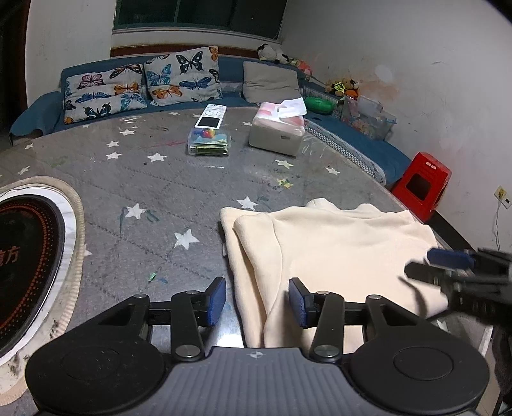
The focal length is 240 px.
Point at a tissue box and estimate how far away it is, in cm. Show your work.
Pixel: (276, 134)
Opposite edges: (251, 122), (304, 135)
Apparent size = √((304 − 251)² + (135 − 122)²) = 55 px
Real size ≈ 8.8 cm
Distance from the camera = focal length × real size ÷ apparent size = 240 × 8.8 ÷ 55 = 38.4 cm
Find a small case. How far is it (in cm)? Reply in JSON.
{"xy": [210, 146], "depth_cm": 33.6}
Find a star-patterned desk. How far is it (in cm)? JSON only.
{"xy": [153, 191], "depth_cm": 25.9}
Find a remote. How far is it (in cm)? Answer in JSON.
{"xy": [211, 115], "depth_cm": 44.1}
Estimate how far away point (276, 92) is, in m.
1.949
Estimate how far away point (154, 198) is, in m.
0.250
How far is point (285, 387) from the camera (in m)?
0.048
